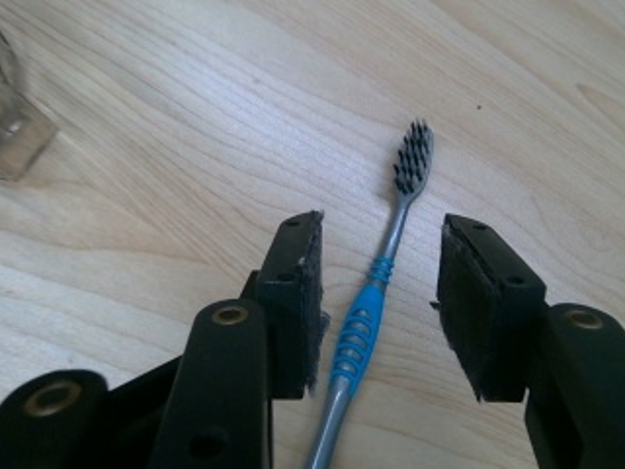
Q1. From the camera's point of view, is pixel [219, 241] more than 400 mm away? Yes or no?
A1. no

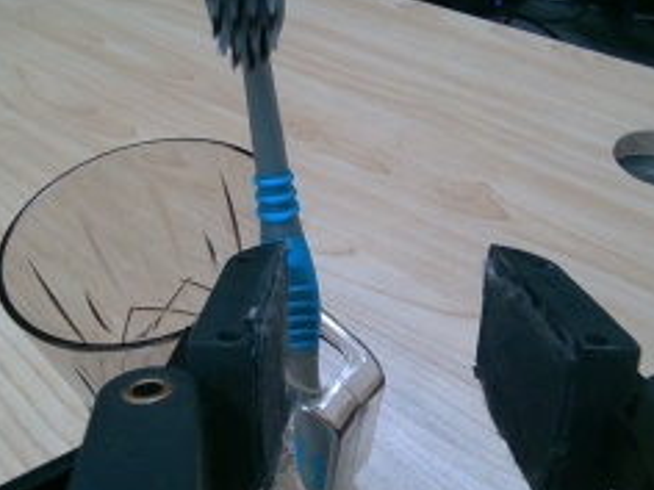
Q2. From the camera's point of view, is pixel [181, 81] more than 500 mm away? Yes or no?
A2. no

